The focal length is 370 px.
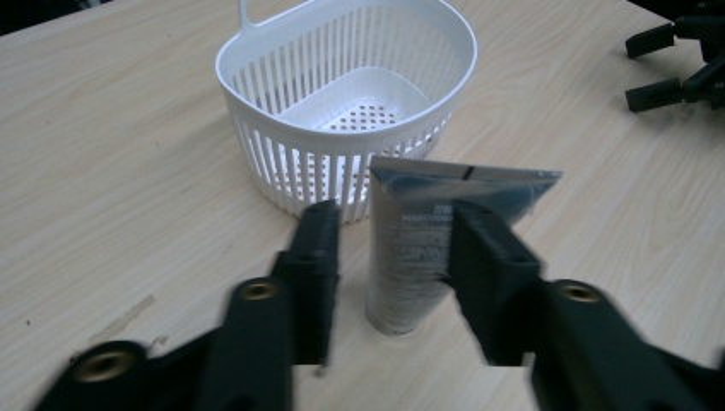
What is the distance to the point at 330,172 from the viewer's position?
0.20 meters

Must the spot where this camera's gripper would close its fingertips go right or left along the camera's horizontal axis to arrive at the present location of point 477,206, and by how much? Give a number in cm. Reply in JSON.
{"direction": "right", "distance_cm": 2.2}

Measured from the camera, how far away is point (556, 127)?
0.34 meters

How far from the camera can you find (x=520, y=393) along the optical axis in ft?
0.71

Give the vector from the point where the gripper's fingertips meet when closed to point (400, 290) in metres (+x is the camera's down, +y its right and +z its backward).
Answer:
(0.031, 0.008, -0.056)

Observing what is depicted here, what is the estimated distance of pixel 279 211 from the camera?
26.6cm

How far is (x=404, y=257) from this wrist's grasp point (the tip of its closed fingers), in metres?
0.04

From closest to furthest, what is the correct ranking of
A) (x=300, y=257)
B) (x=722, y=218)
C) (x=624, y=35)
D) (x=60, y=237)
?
(x=300, y=257) < (x=60, y=237) < (x=722, y=218) < (x=624, y=35)

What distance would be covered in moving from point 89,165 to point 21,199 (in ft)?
0.15

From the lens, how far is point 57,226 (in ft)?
0.80

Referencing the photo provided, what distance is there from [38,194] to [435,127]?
0.891ft

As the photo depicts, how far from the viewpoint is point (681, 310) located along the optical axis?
0.26m

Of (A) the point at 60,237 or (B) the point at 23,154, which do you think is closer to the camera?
(A) the point at 60,237

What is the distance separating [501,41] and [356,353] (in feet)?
1.20

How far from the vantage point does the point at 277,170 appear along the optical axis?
215 mm

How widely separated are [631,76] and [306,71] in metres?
0.36

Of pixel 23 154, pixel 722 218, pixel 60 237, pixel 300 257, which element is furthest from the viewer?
pixel 722 218

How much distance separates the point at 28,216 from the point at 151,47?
18.9 centimetres

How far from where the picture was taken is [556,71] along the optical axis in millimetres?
392

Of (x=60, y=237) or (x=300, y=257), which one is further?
(x=60, y=237)

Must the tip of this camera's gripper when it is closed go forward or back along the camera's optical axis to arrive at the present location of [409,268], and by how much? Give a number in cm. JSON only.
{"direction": "forward", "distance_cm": 3.9}

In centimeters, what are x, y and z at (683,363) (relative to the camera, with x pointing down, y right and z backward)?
(2.6, 5.3, -6.1)

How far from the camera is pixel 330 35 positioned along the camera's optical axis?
0.26 m

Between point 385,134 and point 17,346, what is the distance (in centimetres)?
23.2

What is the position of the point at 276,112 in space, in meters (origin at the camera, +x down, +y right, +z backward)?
(-0.068, -0.063, -0.270)

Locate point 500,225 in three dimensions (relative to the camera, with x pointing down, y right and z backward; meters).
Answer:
(0.005, 0.033, -0.089)

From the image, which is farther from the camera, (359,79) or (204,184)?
(359,79)
